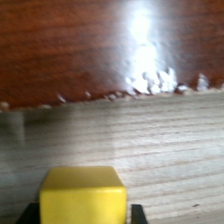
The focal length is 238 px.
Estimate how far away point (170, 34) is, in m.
0.09
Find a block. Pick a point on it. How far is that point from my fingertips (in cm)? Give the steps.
Where the fingertips would meet: at (87, 216), depth ~ 16.4 cm
Block: at (81, 218), depth ~ 13.4 cm
Ahead = object depth - fingertip depth = 13.4 - 16.4 = -3.0 cm
Right of the fingertips ~ -0.1 cm
Down from the fingertips ~ -1.0 cm
Distance = sqrt(ahead**2 + right**2 + down**2) = sqrt((-3.0)**2 + (-0.1)**2 + (-1.0)**2) = 3.2 cm
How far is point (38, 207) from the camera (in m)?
0.15
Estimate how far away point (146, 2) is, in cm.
9.0
